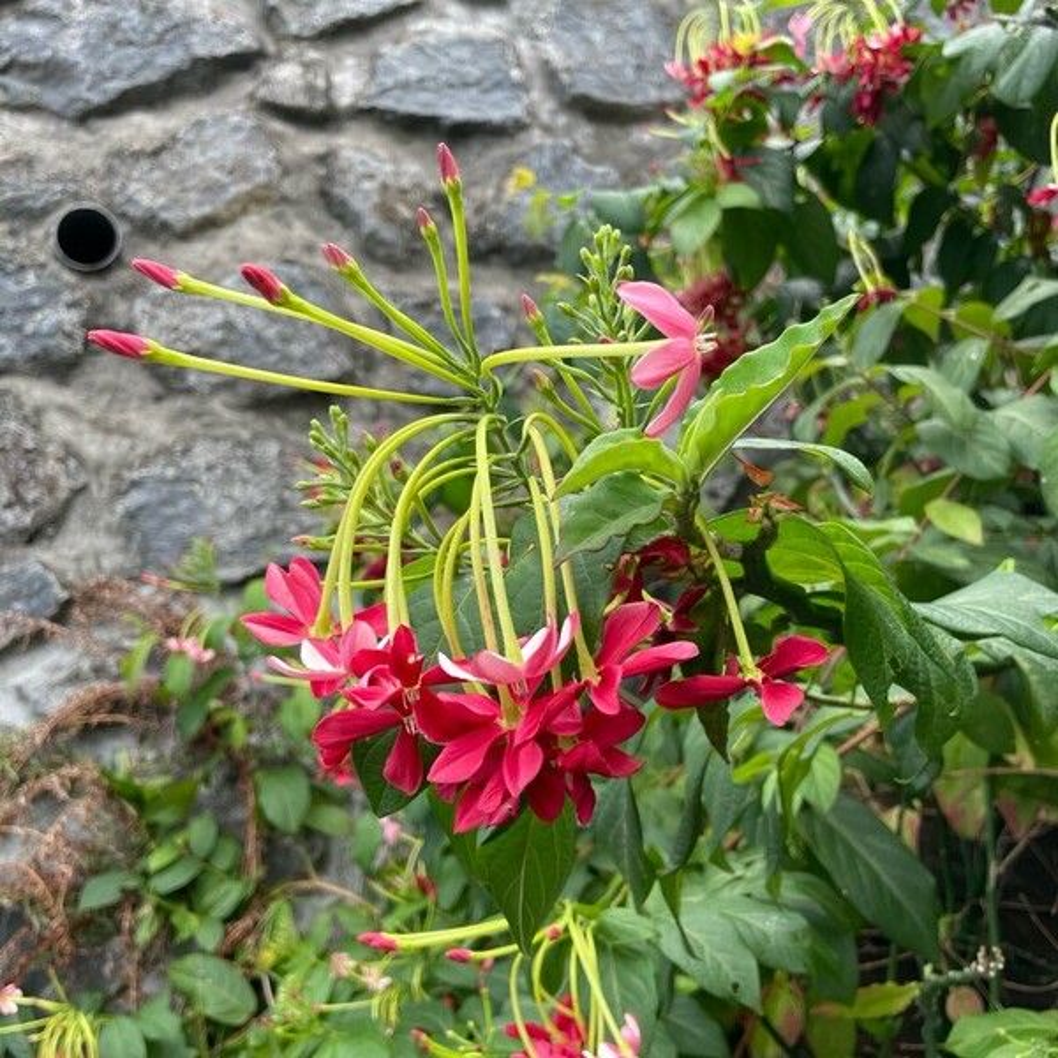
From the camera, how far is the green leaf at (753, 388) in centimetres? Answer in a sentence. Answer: The depth is 35.0 centimetres.
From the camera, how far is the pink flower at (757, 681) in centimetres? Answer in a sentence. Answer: The depth is 36.3 centimetres.
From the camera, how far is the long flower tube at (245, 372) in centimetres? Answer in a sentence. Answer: The depth is 36.3 centimetres.
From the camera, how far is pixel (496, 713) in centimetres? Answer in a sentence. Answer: The depth is 34.1 centimetres.
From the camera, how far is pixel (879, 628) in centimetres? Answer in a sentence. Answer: The depth is 37.6 centimetres.
